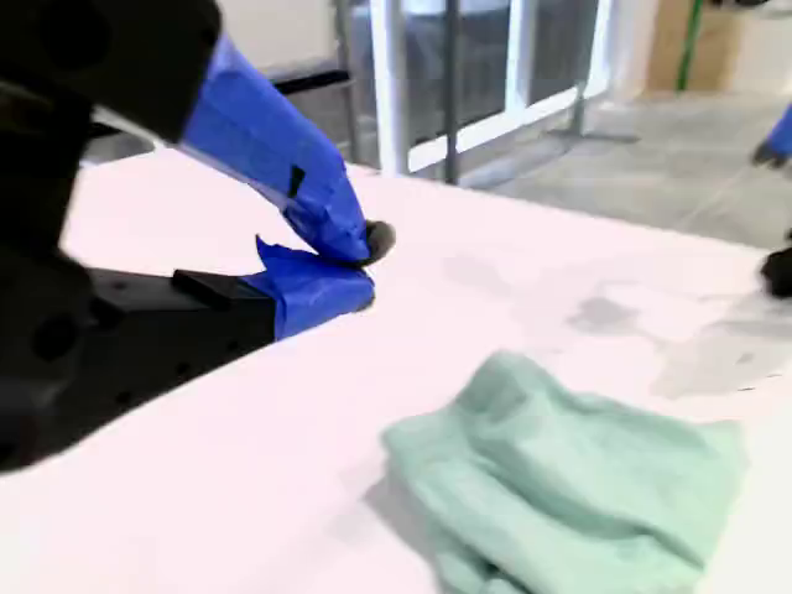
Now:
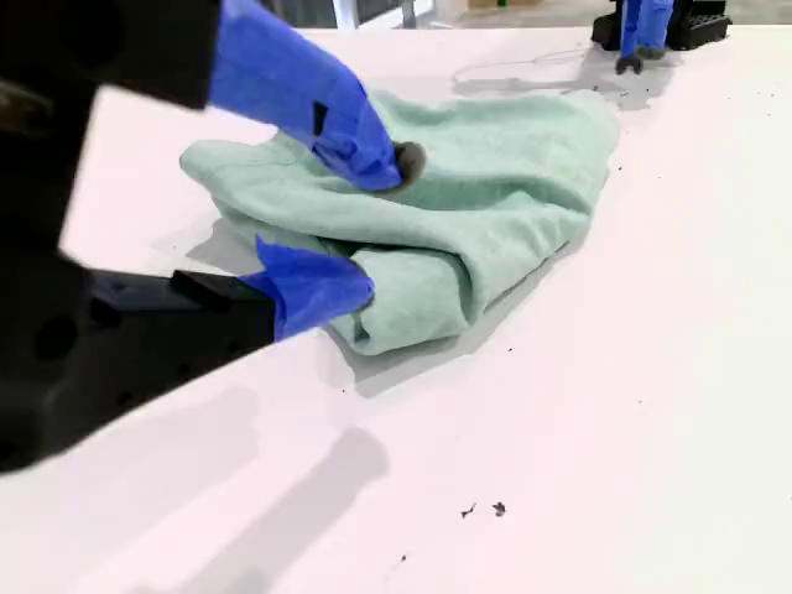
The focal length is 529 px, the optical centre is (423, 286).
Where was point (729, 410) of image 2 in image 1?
out of view
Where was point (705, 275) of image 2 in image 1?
out of view
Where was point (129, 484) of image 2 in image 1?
out of view
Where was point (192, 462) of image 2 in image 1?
out of view
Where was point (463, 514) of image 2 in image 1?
out of view
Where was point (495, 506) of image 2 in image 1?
out of view
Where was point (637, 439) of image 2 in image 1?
out of view
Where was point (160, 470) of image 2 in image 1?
out of view
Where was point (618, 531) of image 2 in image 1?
out of view
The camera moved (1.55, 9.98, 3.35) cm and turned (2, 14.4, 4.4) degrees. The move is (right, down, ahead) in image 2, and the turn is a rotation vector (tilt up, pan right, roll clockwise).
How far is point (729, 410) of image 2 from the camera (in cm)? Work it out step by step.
In image 1: out of view, so can't triangulate
Depth by eye ≈ 14.3 cm
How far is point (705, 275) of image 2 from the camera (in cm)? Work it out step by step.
In image 1: out of view, so can't triangulate
Depth by eye ≈ 19.5 cm
